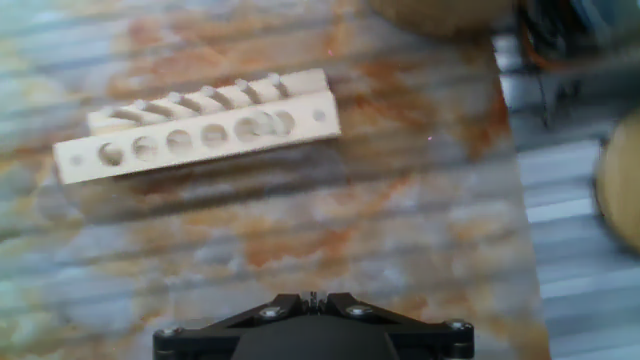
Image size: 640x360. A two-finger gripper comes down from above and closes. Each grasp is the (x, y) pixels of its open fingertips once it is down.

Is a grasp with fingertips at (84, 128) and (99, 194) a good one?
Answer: No

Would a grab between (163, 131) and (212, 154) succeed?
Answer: No

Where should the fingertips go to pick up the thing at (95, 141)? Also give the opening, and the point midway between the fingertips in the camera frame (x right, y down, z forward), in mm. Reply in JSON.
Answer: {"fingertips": [[200, 107], [213, 170]], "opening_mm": 58, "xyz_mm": [-105, -33, 410]}

